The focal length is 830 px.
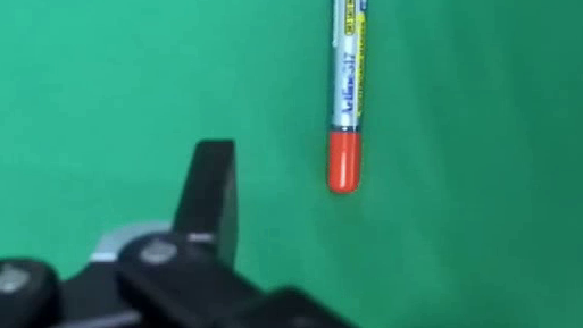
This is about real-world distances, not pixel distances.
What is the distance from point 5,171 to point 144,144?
0.264 feet

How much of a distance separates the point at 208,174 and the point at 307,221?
36.0 centimetres

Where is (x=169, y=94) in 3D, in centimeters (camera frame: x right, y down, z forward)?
(-7.1, -4.1, 48.4)

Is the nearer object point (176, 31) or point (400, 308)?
point (176, 31)

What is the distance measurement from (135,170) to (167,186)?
0.021m

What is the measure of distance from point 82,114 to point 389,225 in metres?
0.192

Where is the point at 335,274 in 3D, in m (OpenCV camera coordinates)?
(0.027, 0.065, 0.507)

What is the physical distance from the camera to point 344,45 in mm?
471

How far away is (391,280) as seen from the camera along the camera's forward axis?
0.510 metres

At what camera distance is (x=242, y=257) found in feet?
1.645

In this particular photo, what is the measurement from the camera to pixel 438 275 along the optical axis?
512mm

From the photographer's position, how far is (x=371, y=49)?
1.597 ft

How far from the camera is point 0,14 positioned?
0.470m

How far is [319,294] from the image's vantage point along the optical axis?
20.04 inches

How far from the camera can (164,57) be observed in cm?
48.0

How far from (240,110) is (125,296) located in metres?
0.377

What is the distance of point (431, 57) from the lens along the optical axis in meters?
0.490

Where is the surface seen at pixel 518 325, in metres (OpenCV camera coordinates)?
(0.139, 0.098, 0.521)

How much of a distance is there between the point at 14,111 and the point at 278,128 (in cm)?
15.2
